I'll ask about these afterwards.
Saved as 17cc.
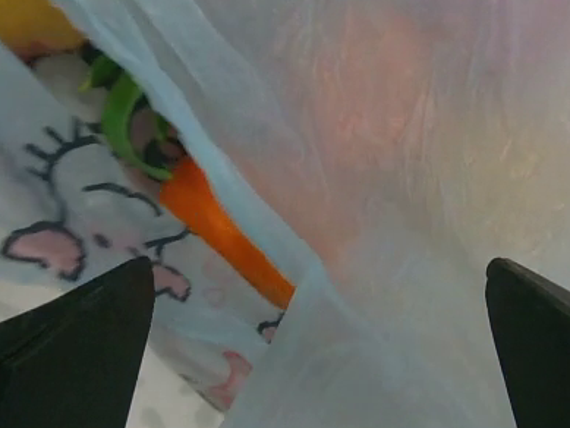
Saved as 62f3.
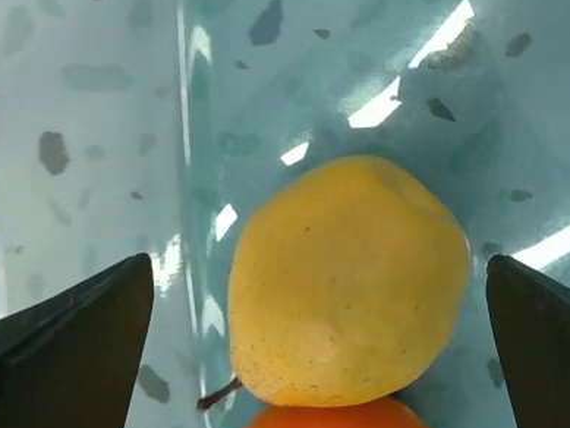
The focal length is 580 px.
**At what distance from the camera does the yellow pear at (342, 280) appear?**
In camera coordinates, the yellow pear at (342, 280) has a depth of 16.0 centimeters.

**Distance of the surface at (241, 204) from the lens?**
In camera coordinates, the surface at (241, 204) has a depth of 24.0 centimeters.

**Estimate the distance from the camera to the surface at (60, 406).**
Relative to the camera, the surface at (60, 406) sits at a depth of 10.2 centimeters.

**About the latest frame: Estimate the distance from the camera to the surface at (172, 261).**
Measured from the camera, the surface at (172, 261) is 25.2 centimeters away.

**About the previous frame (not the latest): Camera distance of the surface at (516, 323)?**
In camera coordinates, the surface at (516, 323) has a depth of 12.3 centimeters.

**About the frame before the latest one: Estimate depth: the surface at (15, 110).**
Relative to the camera, the surface at (15, 110) sits at a depth of 15.7 centimeters.

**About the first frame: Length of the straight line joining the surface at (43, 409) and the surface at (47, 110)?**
The surface at (43, 409) and the surface at (47, 110) sit about 9.3 centimeters from each other.

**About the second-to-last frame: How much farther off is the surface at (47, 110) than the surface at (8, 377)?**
The depth of the surface at (47, 110) minus the depth of the surface at (8, 377) comes out to 7.7 centimeters.

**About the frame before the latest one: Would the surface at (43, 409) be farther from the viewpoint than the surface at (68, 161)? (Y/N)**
N

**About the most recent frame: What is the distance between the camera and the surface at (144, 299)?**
The surface at (144, 299) sits 14.7 centimeters from the camera.

